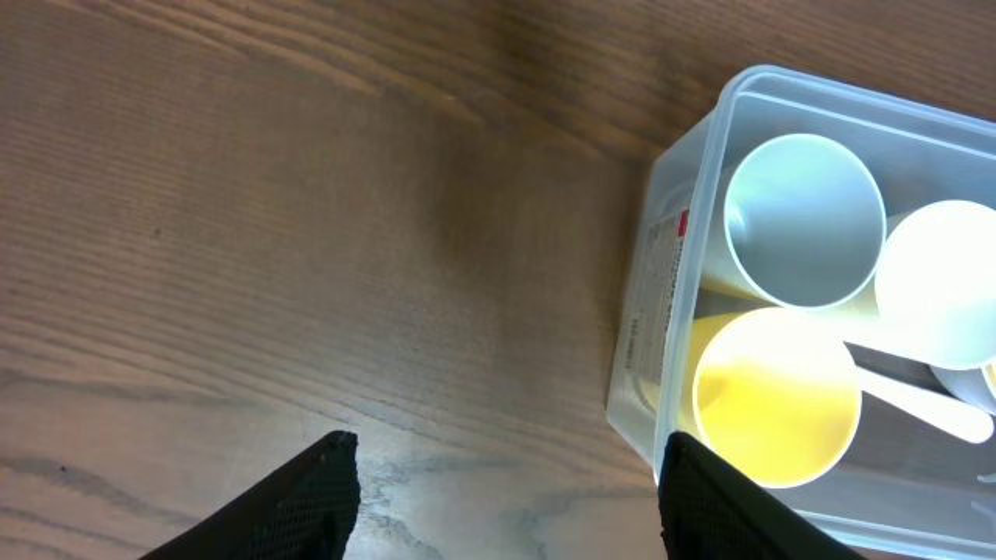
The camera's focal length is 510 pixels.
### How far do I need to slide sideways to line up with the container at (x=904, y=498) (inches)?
Right 9.9 in.

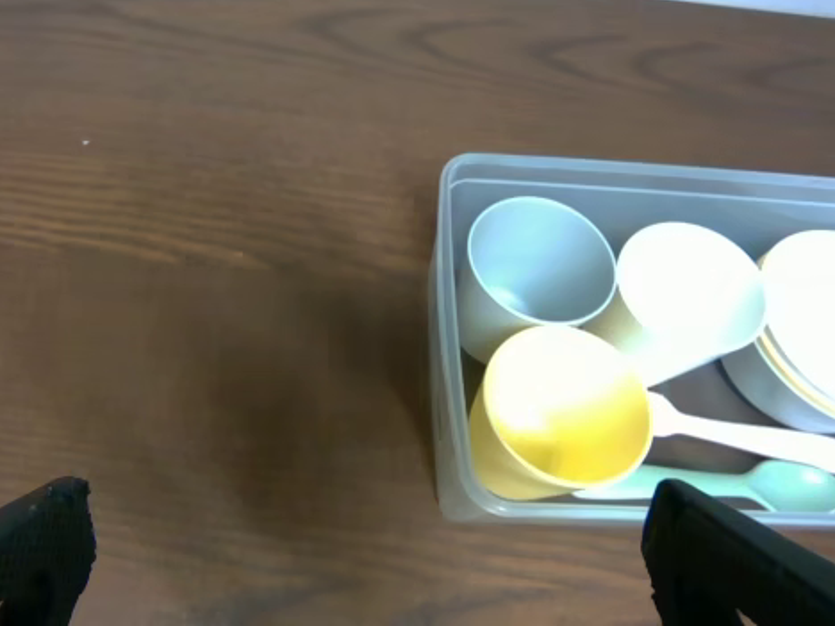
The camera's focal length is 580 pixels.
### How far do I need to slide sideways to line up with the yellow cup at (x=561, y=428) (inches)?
Right 4.3 in.

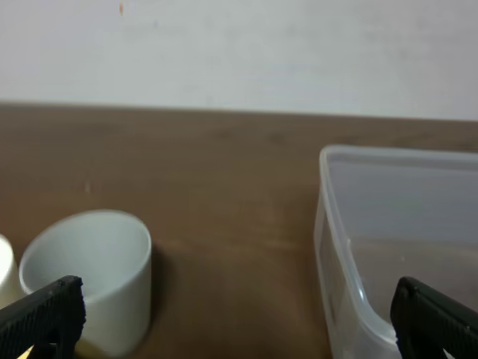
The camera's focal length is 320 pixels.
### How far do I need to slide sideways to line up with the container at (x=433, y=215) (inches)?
Right 7.7 in.

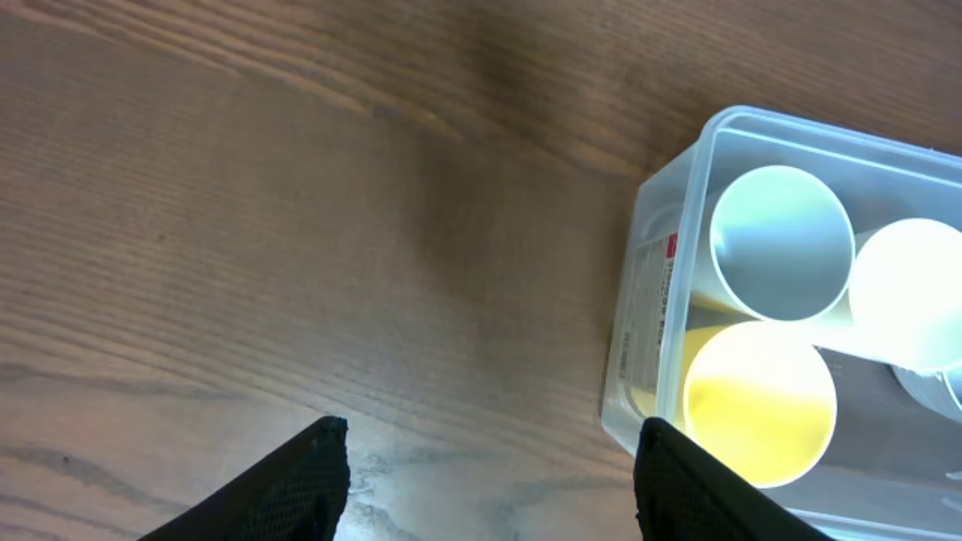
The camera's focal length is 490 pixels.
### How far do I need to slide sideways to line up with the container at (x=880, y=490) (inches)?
Right 10.4 in.

